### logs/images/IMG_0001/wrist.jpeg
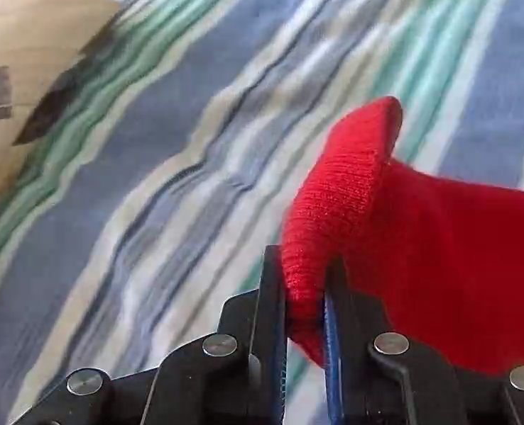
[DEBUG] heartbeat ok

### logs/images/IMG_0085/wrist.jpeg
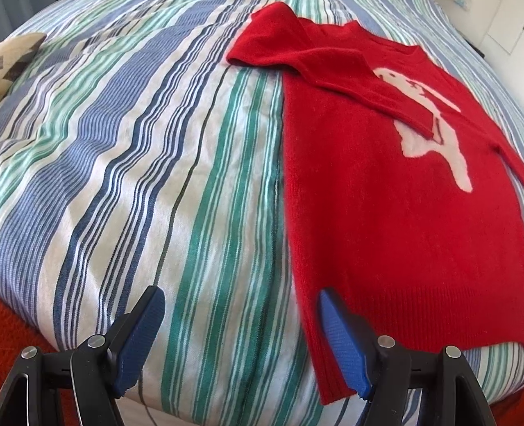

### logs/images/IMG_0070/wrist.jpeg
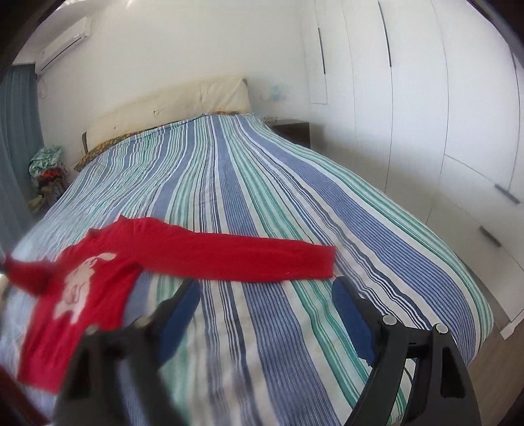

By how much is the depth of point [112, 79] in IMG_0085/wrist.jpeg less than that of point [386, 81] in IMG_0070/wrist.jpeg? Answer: 54.2 cm
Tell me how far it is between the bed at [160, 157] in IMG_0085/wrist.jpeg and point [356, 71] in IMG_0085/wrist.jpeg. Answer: around 22.9 cm
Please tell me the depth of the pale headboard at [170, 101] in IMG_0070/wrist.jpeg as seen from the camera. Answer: around 132.7 cm
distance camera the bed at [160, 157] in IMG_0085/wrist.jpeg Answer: around 16.9 cm
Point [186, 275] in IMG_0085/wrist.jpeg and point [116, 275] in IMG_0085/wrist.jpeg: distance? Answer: around 4.0 cm
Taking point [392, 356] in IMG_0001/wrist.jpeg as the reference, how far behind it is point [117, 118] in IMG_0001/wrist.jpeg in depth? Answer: around 21.5 cm
